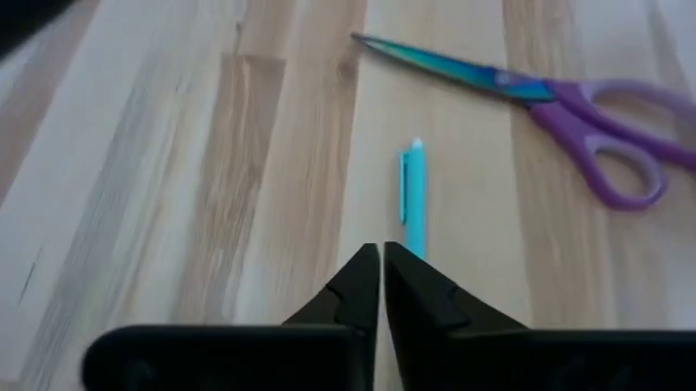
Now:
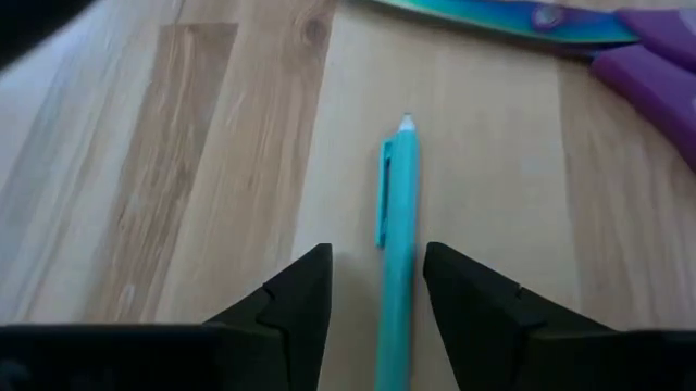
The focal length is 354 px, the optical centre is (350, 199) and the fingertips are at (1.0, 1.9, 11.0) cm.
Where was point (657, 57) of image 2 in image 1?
[566, 110]
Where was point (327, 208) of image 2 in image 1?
[364, 198]
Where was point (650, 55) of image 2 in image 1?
[562, 109]
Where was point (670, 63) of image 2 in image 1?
[573, 115]
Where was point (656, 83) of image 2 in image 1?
[565, 126]
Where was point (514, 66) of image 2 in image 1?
[484, 108]
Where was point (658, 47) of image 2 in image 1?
[566, 104]
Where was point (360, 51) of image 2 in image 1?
[380, 90]
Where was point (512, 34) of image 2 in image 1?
[482, 88]
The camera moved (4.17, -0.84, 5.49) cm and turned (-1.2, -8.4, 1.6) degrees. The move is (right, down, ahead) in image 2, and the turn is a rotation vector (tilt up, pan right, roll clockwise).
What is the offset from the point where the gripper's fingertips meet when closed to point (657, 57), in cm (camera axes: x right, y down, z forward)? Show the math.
Same point in image 1: (566, 110)
Lens distortion: small
Without the rotation = (566, 110) rotated by (1.2, 8.4, -1.6) degrees = (643, 84)
Shift in y = 84 - 57 = 27 px
Pixels from centre = 84 - 199 = -115 px
Depth = (focal length * move down - pixels from centre * move ahead) / shift = (354 * (-0.84) - (-115) * 5.49) / 27 = (-297.36 - (-631.35)) / 27 = 333.99 / 27 = 12.4 cm
Right of the camera ~ 10.9 cm
Down from the camera ~ -5.1 cm
Offset = (right, down, depth) - fingertips = (10.9, -5.1, 12.4) - (1.0, 1.9, 11.0) = (9.9, -7.0, 1.4) cm
Would the fingertips close on that exact spot? no
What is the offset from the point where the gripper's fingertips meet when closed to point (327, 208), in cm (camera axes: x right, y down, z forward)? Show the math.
Same point in image 1: (364, 198)
Lens distortion: small
Without the rotation = (364, 198) rotated by (1.2, 8.4, -1.6) degrees = (417, 189)
Shift in x = 417 - 327 = 90 px
Pixels from centre = 417 - 350 = 67 px
Depth = (focal length * move right - pixels from centre * move ahead) / shift = (354 * 4.17 - 67 * 5.49) / 90 = (1476.18 - 367.83) / 90 = 1108.35 / 90 = 12.3 cm
Right of the camera = (x - centre x) * depth / focal length = (327 - 350) * 12.3 / 354 = -0.8 cm
Down from the camera = (y - centre y) * depth / focal length = (208 - 199) * 12.3 / 354 = 0.3 cm
Offset = (right, down, depth) - fingertips = (-0.8, 0.3, 12.3) - (1.0, 1.9, 11.0) = (-1.8, -1.6, 1.3) cm
Would the fingertips close on that exact spot? no
